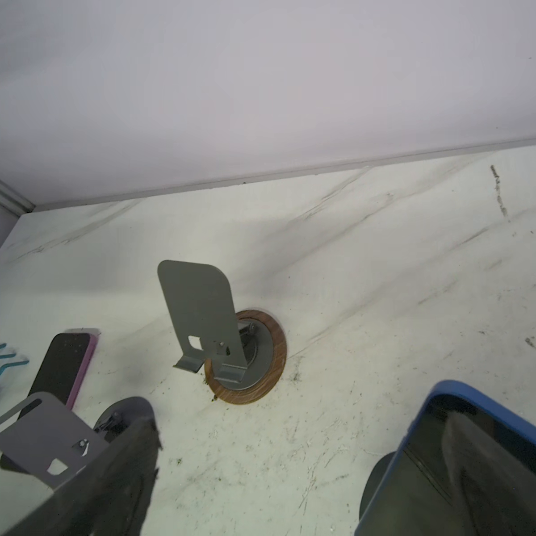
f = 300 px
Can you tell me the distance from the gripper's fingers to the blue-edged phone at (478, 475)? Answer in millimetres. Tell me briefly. 50 mm in a straight line.
